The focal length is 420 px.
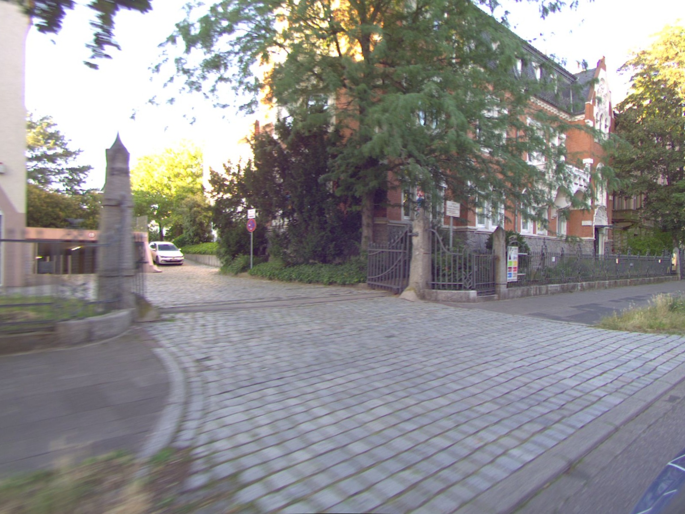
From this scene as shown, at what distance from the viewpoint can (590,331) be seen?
300 inches

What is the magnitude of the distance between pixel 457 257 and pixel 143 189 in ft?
167

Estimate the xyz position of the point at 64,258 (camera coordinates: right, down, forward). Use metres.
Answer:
(-3.52, 0.01, 5.37)

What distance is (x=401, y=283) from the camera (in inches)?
460

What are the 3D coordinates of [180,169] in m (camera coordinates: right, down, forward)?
(-19.47, -10.09, 50.93)

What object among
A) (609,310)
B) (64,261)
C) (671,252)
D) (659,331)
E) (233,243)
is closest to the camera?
(64,261)

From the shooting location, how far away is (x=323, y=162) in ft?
49.5

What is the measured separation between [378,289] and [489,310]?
335cm

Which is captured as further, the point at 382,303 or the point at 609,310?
the point at 609,310

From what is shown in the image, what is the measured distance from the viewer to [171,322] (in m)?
6.65

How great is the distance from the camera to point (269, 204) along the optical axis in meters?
16.3

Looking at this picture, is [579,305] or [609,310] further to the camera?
[579,305]

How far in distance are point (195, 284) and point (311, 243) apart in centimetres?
429

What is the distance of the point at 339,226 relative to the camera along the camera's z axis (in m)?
15.4

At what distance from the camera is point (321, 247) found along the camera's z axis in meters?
15.5

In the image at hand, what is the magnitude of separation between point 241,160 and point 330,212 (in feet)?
30.5

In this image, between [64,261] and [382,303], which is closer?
[64,261]

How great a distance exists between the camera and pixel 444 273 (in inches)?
465

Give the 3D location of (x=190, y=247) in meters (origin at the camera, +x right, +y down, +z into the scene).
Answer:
(-12.13, -0.73, 33.91)

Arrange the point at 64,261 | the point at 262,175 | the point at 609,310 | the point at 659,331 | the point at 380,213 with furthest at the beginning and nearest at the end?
the point at 380,213
the point at 262,175
the point at 609,310
the point at 659,331
the point at 64,261

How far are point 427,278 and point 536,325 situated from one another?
12.6ft

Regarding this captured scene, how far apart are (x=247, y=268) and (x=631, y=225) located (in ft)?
111

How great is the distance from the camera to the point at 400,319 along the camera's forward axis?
8034 mm
